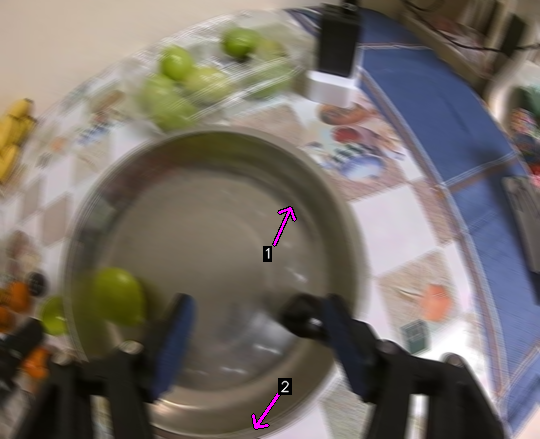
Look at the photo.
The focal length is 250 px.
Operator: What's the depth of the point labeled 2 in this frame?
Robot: 111 millimeters
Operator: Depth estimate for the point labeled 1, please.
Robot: 188 millimeters
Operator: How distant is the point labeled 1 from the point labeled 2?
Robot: 156 millimeters
